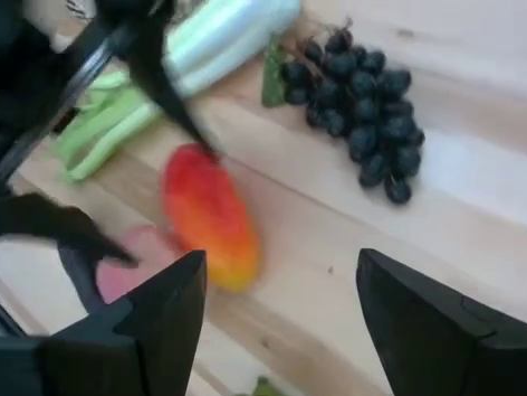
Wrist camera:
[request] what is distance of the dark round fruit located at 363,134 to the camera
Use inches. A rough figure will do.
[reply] 9 inches
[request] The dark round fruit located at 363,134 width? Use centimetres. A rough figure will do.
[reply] 2 centimetres
